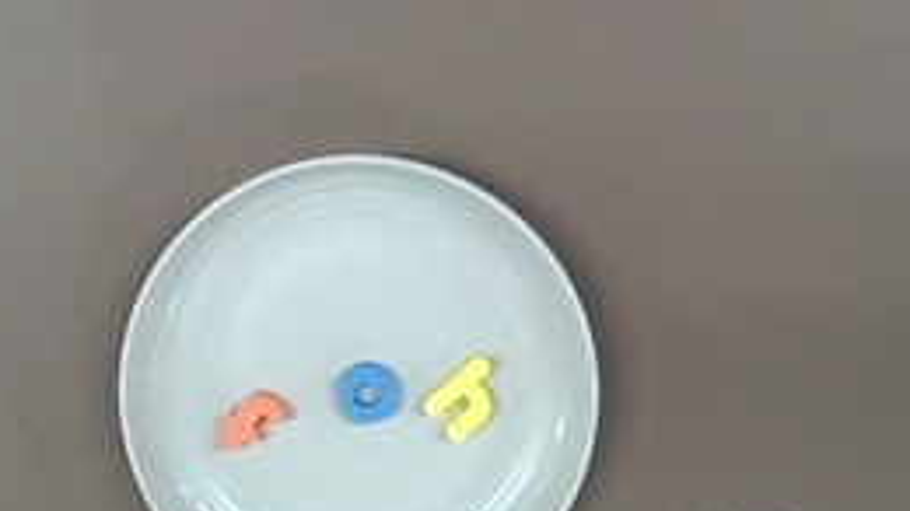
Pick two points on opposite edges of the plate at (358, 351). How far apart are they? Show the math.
Actual size ≈ 19.9 cm
Edge pixels: (120, 393), (596, 393)
Apparent size = 596 - 120 = 476 px
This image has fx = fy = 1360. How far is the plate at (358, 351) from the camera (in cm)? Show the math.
Distance from the camera = focal length · actual size / apparent size = 1360 · 19.9 / 476 = 56.9 cm
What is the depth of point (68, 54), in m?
0.584
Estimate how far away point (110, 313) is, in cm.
58.5
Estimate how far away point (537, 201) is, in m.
0.580
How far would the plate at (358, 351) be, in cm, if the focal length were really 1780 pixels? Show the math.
Distance from the camera = focal length · actual size / apparent size = 1780 · 19.9 / 476 = 74.4 cm
